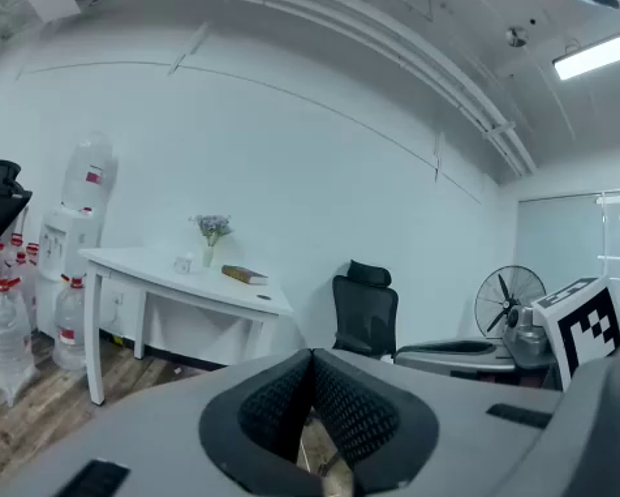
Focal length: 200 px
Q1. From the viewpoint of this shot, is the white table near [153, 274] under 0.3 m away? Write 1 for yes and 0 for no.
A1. 0

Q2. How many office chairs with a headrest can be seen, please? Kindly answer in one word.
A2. One

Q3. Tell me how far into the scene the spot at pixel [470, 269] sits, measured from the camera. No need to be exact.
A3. Roughly 1.9 m

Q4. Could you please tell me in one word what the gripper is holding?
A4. Nothing

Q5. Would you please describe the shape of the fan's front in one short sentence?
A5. The front of the fan is round.

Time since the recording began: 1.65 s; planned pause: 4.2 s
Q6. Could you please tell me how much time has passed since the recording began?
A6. 1.65 s

